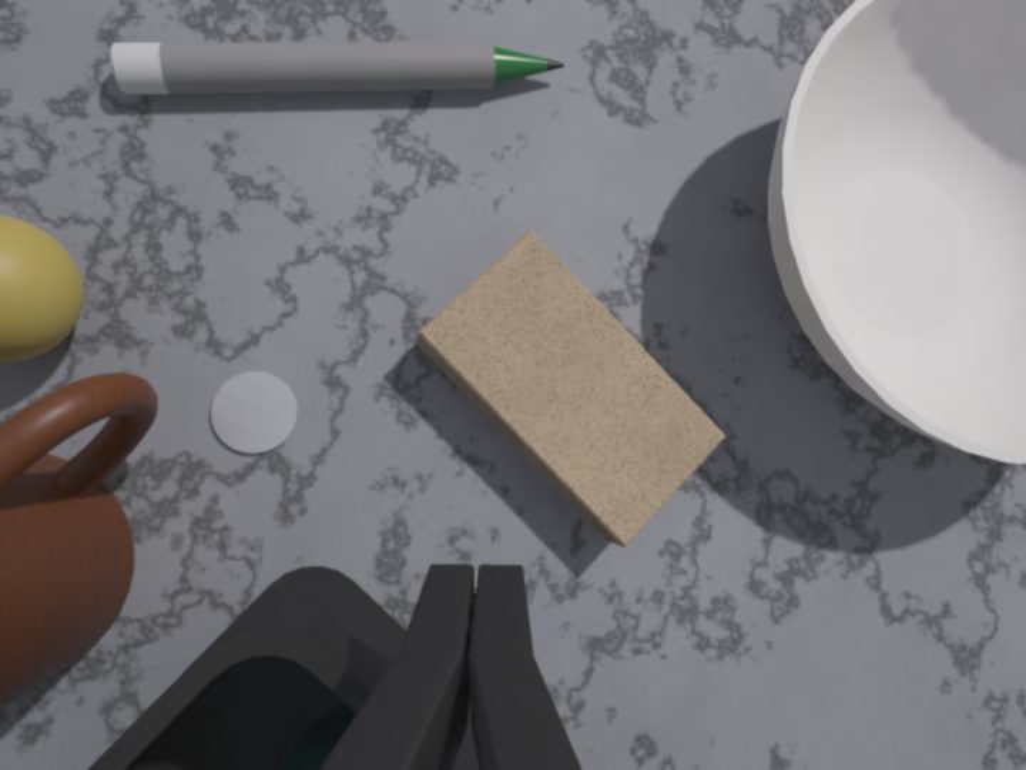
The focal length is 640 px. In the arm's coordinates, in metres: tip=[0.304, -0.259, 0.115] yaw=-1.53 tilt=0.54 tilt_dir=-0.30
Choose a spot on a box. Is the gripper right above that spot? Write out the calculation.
Box: at (570, 388)
Where the gripper would land: (448, 545)
Gap right in the picture ≈ 0.035 m
Gap up in the picture ≈ 0.050 m
Picture right, in the arm's axes = (cos(yaw), sin(yaw)) = (cos(-1.53), sin(-1.53)) = (0.041, -0.999)
Picture up, in the arm's axes = (-sin(yaw), cos(yaw)) = (0.999, 0.041)
Move = gap right × picture right + gap up × picture up = 0.035 × (0.041, -0.999) + 0.050 × (0.999, 0.041) = (0.051, -0.033) m
Goal = tip + move = (0.304, -0.259) + (0.051, -0.033) = (0.355, -0.292) m
Distance to move = √(0.051² + (-0.033)²) = 0.061 m
Lined up (within 0.02 m)? 0.061 ≥ 0.02, so no
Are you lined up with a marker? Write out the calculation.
Marker: at (317, 66)
Where the gripper would land: (448, 545)
Gap right in the picture ≈ -0.045 m
Gap up in the picture ≈ 0.151 m
Picture right, in the arm's axes = (cos(yaw), sin(yaw)) = (cos(-1.53), sin(-1.53)) = (0.041, -0.999)
Picture up, in the arm's axes = (-sin(yaw), cos(yaw)) = (0.999, 0.041)
Move = gap right × picture right + gap up × picture up = -0.045 × (0.041, -0.999) + 0.151 × (0.999, 0.041) = (0.149, 0.051) m
Goal = tip + move = (0.304, -0.259) + (0.149, 0.051) = (0.453, -0.208) m
Distance to move = √(0.149² + 0.051²) = 0.157 m
Lined up (within 0.02 m)? 0.157 ≥ 0.02, so no
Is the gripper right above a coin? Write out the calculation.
Coin: at (254, 412)
Where the gripper would land: (448, 545)
Gap right in the picture ≈ -0.061 m
Gap up in the picture ≈ 0.042 m
Picture right, in the arm's axes = (cos(yaw), sin(yaw)) = (cos(-1.53), sin(-1.53)) = (0.041, -0.999)
Picture up, in the arm's axes = (-sin(yaw), cos(yaw)) = (0.999, 0.041)
Move = gap right × picture right + gap up × picture up = -0.061 × (0.041, -0.999) + 0.042 × (0.999, 0.041) = (0.039, 0.063) m
Goal = tip + move = (0.304, -0.259) + (0.039, 0.063) = (0.343, -0.196) m
Distance to move = √(0.039² + 0.063²) = 0.074 m
Lined up (within 0.02 m)? 0.074 ≥ 0.02, so no
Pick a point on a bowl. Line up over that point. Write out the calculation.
Bowl: at (914, 214)
Where the gripper would land: (448, 545)
Gap right in the picture ≈ 0.176 m
Gap up in the picture ≈ 0.122 m
Picture right, in the arm's axes = (cos(yaw), sin(yaw)) = (cos(-1.53), sin(-1.53)) = (0.041, -0.999)
Picture up, in the arm's axes = (-sin(yaw), cos(yaw)) = (0.999, 0.041)
Move = gap right × picture right + gap up × picture up = 0.176 × (0.041, -0.999) + 0.122 × (0.999, 0.041) = (0.129, -0.171) m
Goal = tip + move = (0.304, -0.259) + (0.129, -0.171) = (0.433, -0.430) m
Distance to move = √(0.129² + (-0.171)²) = 0.214 m
Lined up before the move (within 0.02 m)? 0.214 ≥ 0.02, so no
